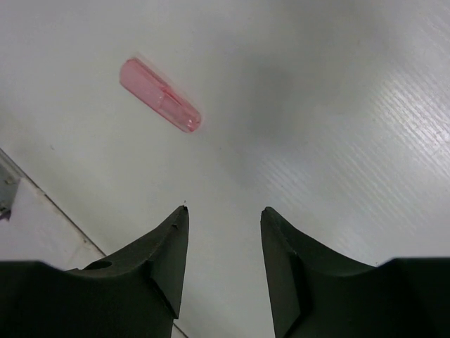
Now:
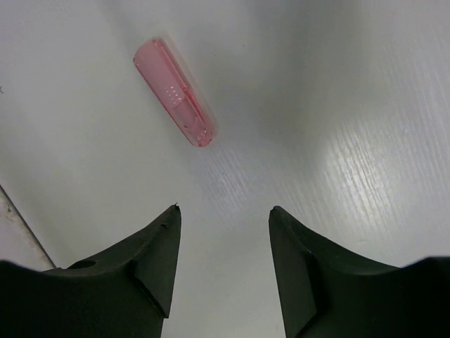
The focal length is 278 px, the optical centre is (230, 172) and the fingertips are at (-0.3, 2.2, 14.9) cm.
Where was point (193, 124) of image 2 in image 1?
[178, 114]
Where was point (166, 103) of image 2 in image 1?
[153, 104]
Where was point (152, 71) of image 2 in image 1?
[135, 84]
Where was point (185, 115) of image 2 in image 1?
[170, 109]
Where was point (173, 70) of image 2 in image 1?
[149, 76]
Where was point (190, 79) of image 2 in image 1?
[165, 79]
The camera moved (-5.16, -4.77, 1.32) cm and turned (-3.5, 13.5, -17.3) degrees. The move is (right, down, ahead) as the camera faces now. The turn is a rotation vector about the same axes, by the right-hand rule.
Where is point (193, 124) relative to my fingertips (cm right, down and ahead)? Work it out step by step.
Match in image 1: (178, 114)
Lens distortion: small
Corrected for the turn = (178, 114) rotated by (3.5, -13.5, 17.3) degrees = (130, 67)
Parallax in x = 130 - 193 = -63 px
Pixels from centre = 130 - 230 = -100 px
Depth = (focal length * move right - pixels from centre * move ahead) / parallax = (278 * (-5.16) - (-100) * 1.32) / (-63) = (-1434.48 - (-132)) / (-63) = -1302.48 / (-63) = 20.7 cm
Right of the camera = (x - centre x) * depth / focal length = (193 - 230) * 20.7 / 278 = -2.8 cm
Down from the camera = (y - centre y) * depth / focal length = (124 - 172) * 20.7 / 278 = -3.6 cm
From the fingertips = (right, down, depth) - fingertips = (-2.8, -3.6, 20.7) - (-0.3, 2.2, 14.9) = (-2.5, -5.8, 5.8) cm
Is that point where the fingertips would close? no
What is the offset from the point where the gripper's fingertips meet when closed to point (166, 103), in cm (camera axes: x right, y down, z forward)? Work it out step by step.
Match in image 1: (153, 104)
Lens distortion: small
Corrected for the turn = (153, 104) rotated by (3.5, -13.5, 17.3) degrees = (105, 46)
Parallax in x = 105 - 166 = -61 px
Pixels from centre = 105 - 230 = -125 px
Depth = (focal length * move right - pixels from centre * move ahead) / parallax = (278 * (-5.16) - (-125) * 1.32) / (-61) = (-1434.48 - (-165)) / (-61) = -1269.48 / (-61) = 20.8 cm
Right of the camera = (x - centre x) * depth / focal length = (166 - 230) * 20.8 / 278 = -4.8 cm
Down from the camera = (y - centre y) * depth / focal length = (103 - 172) * 20.8 / 278 = -5.2 cm
From the fingertips = (right, down, depth) - fingertips = (-4.8, -5.2, 20.8) - (-0.3, 2.2, 14.9) = (-4.5, -7.4, 5.9) cm
Is that point where the fingertips would close? no
